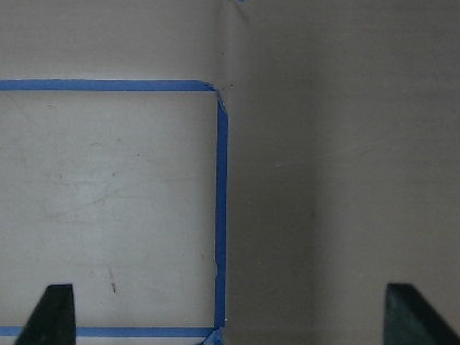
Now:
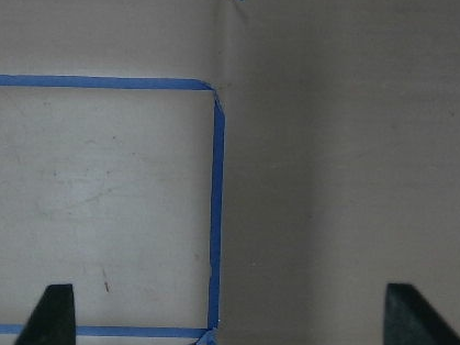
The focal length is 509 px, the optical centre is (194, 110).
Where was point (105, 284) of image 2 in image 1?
[113, 285]
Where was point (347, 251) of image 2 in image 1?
[352, 248]
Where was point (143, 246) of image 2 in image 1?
[149, 247]
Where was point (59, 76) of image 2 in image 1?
[64, 80]
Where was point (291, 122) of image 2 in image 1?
[294, 121]
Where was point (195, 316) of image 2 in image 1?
[202, 316]
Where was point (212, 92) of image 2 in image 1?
[215, 93]
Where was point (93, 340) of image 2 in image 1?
[101, 341]
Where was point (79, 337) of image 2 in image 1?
[85, 338]
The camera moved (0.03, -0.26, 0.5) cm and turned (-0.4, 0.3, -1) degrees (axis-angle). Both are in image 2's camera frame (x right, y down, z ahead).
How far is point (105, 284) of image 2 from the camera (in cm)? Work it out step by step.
In image 1: (113, 285)
Lens distortion: small
Corrected for the turn = (113, 285) rotated by (0.4, -0.3, 1) degrees = (107, 280)
Disparity in y = 280 − 284 = -4 px, too small to triangulate
Estimated depth ≈ 48.4 cm
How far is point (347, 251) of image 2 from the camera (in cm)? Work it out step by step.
In image 1: (352, 248)
Lens distortion: small
Corrected for the turn = (352, 248) rotated by (0.4, -0.3, 1) degrees = (346, 247)
Disparity in y = 247 − 251 = -4 px, too small to triangulate
Estimated depth ≈ 48.0 cm
